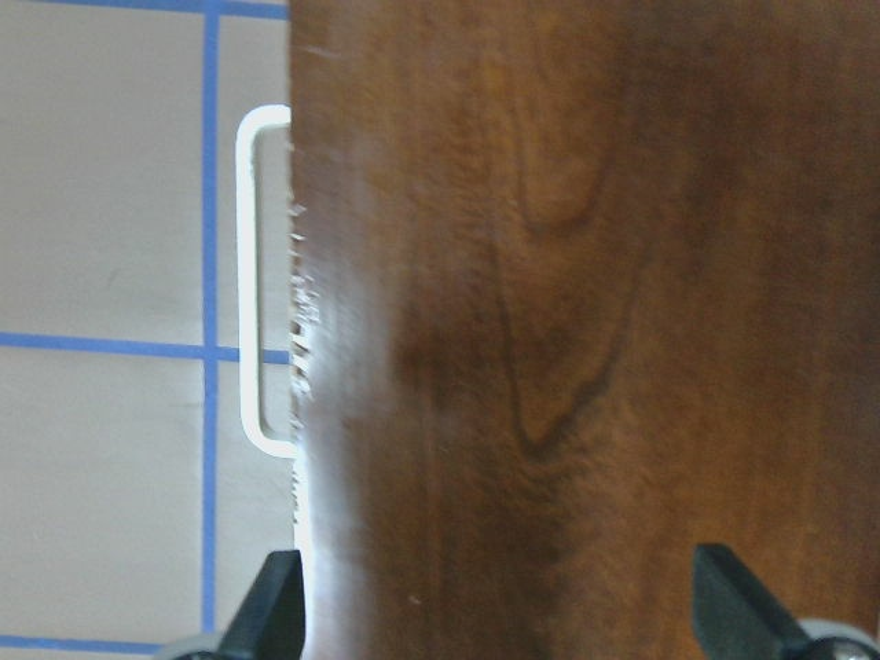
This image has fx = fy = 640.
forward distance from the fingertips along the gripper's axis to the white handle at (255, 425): 31.5 centimeters.
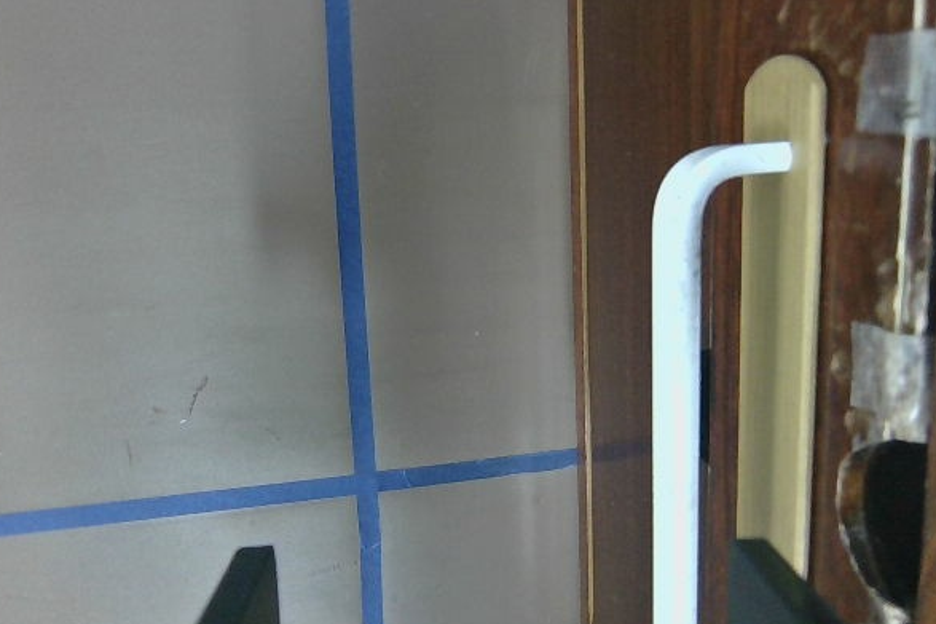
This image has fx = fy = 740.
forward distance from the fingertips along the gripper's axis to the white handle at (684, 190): 2.7 centimeters.
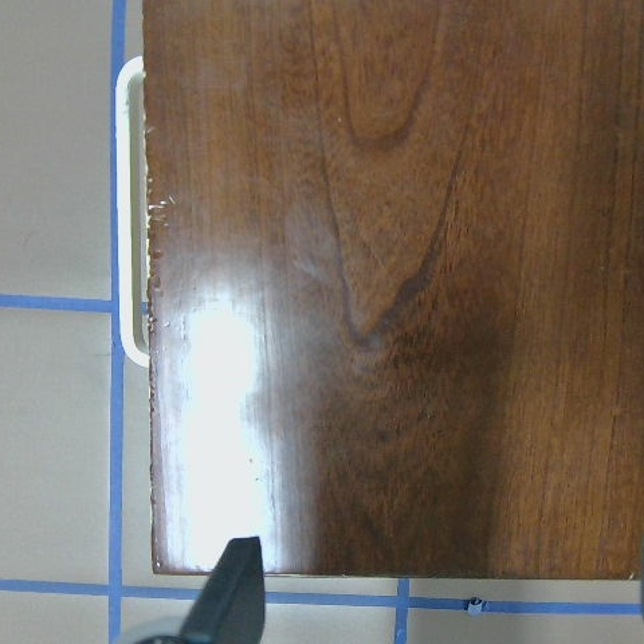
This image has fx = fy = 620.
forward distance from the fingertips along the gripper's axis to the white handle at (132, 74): 22.2 centimeters.
